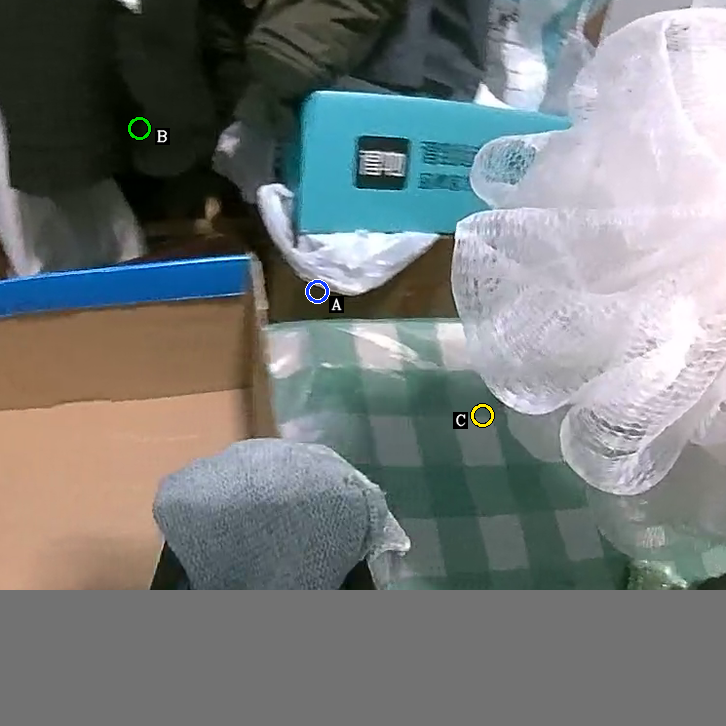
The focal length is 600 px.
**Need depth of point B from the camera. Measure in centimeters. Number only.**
54.7

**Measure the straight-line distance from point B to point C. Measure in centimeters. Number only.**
41.7

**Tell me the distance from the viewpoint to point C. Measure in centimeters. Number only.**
38.8

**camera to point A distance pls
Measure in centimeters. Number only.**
66.8

